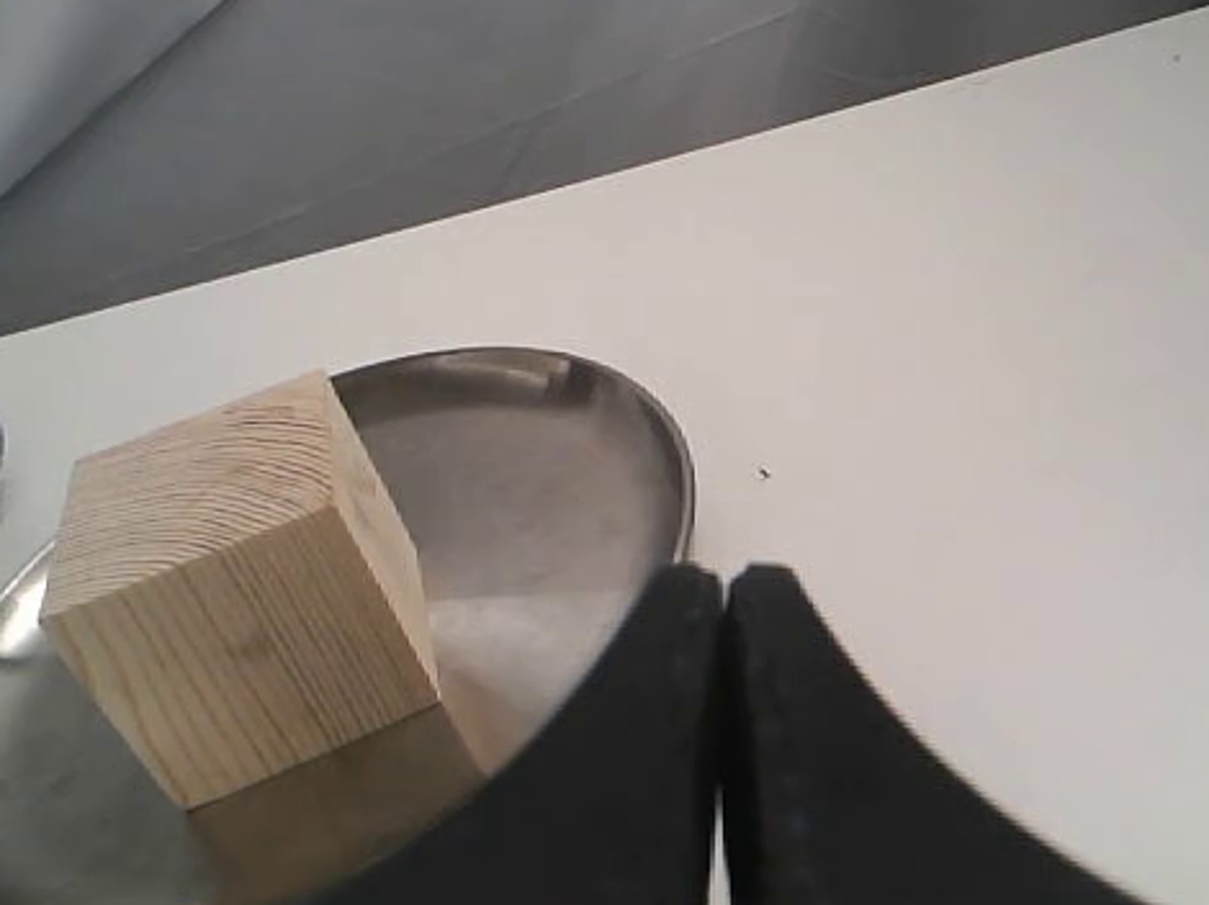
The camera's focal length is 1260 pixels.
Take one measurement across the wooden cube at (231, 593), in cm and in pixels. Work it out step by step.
True size ≈ 10.9 cm
Endpoints: (162, 431), (303, 760)
Apparent size = √((303 − 162)² + (760 − 431)²) = 358 px
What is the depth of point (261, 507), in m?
0.350
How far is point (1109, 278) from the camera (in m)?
0.482
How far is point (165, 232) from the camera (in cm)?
111.0
